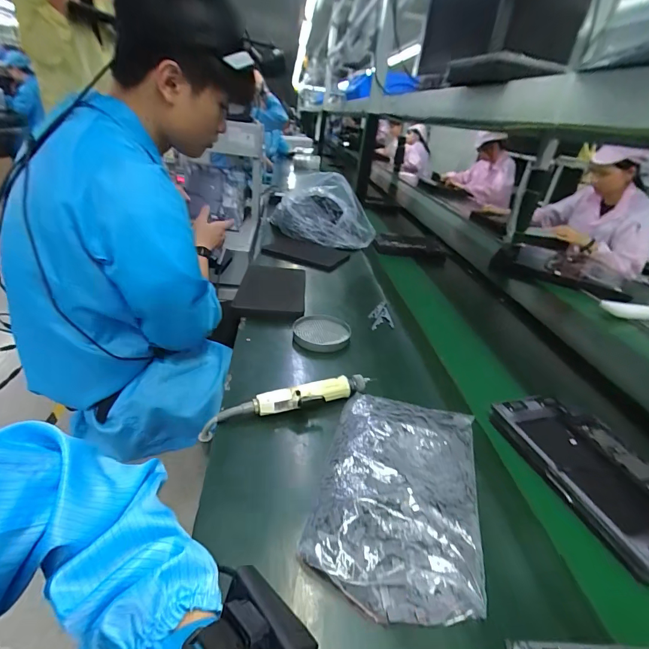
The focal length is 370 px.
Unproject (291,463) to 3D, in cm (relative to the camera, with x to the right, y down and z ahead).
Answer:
(-4.3, 18.1, 48.4)

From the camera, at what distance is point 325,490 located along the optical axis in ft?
1.399

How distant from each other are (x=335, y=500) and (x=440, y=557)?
0.118 meters

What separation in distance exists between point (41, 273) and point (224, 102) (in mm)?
425

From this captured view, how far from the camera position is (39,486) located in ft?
0.847

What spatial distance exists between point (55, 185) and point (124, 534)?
0.516 meters

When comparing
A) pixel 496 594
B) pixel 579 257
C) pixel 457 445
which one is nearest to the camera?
pixel 496 594

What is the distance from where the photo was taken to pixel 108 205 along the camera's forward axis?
1.816ft

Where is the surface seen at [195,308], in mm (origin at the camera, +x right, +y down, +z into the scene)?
(-233, -30, 670)

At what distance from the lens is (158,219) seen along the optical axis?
0.583 m

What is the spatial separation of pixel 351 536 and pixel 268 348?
1.293ft

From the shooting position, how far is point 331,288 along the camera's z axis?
105.8 cm

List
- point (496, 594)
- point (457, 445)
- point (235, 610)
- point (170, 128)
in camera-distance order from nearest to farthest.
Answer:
point (235, 610) < point (496, 594) < point (457, 445) < point (170, 128)

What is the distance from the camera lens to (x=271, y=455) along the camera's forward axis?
50.1 cm

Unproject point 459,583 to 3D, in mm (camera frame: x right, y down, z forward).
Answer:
(130, 250, 358)

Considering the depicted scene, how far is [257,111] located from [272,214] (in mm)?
1265

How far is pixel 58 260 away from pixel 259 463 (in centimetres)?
44.4

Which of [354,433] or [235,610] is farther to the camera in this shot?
[354,433]

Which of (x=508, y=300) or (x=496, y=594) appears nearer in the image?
(x=496, y=594)

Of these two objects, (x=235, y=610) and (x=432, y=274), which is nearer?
(x=235, y=610)

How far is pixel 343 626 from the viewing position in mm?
331

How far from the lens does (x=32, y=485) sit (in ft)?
0.825

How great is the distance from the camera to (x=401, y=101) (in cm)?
102.9
